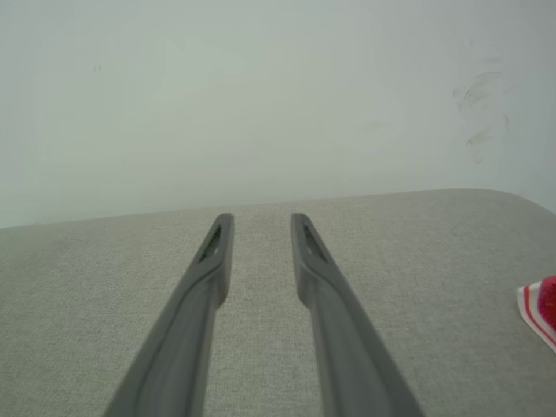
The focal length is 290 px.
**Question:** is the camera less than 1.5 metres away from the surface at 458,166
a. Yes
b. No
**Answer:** a. Yes

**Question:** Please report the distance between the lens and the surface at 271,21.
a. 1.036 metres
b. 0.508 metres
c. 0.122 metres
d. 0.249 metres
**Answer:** b. 0.508 metres

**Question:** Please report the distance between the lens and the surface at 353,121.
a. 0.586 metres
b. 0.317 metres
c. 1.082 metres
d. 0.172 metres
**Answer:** a. 0.586 metres

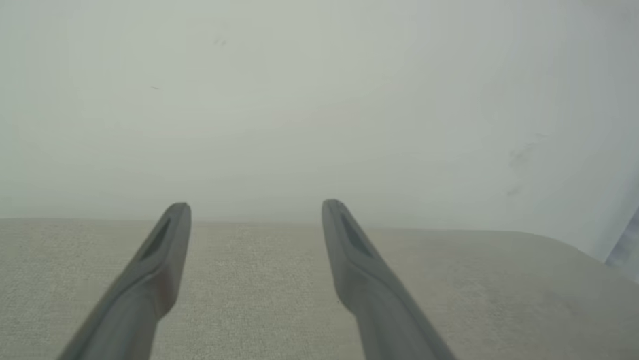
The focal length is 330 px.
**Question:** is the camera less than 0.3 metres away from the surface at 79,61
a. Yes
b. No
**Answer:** b. No

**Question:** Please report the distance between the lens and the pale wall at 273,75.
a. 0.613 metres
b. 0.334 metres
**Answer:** a. 0.613 metres

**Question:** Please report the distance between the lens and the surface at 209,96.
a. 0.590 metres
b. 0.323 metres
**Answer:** a. 0.590 metres

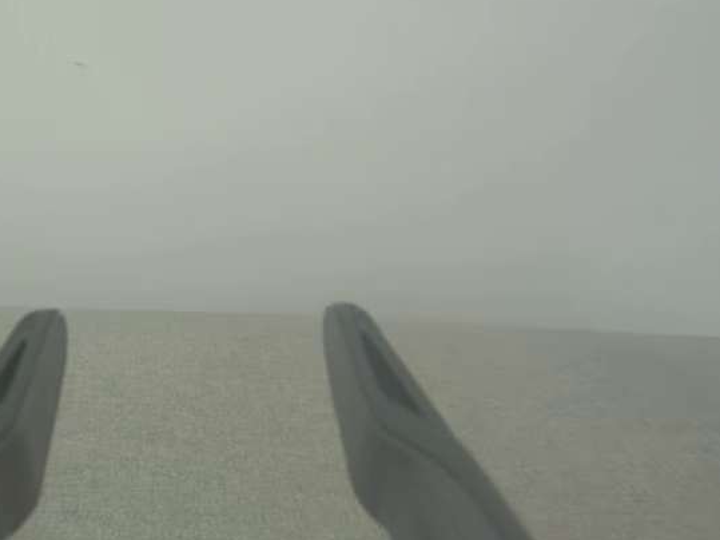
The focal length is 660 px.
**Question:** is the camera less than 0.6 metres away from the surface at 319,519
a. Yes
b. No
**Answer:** a. Yes

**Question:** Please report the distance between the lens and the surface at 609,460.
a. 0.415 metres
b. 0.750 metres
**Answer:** a. 0.415 metres

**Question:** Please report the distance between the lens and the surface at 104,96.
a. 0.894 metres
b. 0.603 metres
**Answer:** b. 0.603 metres

